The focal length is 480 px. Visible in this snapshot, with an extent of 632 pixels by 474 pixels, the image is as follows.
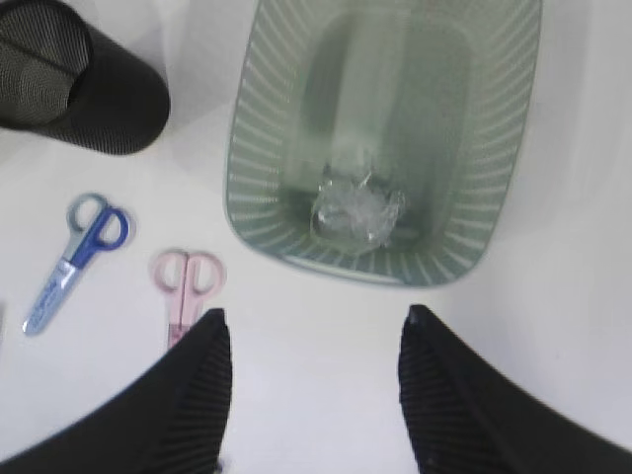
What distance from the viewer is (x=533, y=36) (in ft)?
0.85

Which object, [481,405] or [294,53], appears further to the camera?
[294,53]

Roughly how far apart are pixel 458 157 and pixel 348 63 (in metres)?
0.10

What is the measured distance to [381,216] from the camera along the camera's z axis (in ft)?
1.12

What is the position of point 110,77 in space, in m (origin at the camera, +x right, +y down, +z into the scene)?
(-0.125, -0.085, 0.294)

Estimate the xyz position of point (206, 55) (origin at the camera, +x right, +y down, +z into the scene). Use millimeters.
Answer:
(-85, -124, 372)

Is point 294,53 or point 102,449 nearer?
point 102,449

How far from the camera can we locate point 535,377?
1.096 ft

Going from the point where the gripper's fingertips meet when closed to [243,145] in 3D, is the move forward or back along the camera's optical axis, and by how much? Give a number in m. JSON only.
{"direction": "forward", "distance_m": 0.171}

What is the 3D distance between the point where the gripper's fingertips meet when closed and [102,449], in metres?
0.06

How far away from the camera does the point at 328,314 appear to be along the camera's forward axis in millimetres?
354

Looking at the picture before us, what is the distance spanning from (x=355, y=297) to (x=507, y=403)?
278 millimetres

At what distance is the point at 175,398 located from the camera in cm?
7.8

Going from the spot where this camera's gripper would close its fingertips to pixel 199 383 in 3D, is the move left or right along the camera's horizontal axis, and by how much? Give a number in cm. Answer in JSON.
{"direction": "left", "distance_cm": 2.1}

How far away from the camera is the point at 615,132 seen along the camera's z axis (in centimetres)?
33.1

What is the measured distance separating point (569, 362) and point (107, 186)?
0.36 meters

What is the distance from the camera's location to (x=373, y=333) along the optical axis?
13.77 inches

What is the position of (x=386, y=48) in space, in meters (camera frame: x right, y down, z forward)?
(0.050, -0.122, 0.351)

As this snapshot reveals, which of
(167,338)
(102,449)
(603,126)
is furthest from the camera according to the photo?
(167,338)

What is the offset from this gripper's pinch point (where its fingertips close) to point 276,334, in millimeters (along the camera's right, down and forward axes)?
(-30, 61, 238)

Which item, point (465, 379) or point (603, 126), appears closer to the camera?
point (465, 379)

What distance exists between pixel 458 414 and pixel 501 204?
0.20 meters

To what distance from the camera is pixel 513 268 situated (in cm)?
33.8

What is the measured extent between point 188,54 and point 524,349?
32.6cm

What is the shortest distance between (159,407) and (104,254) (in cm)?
33.4

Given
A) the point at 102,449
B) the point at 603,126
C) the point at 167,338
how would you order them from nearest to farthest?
the point at 102,449, the point at 603,126, the point at 167,338

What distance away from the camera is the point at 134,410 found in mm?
75
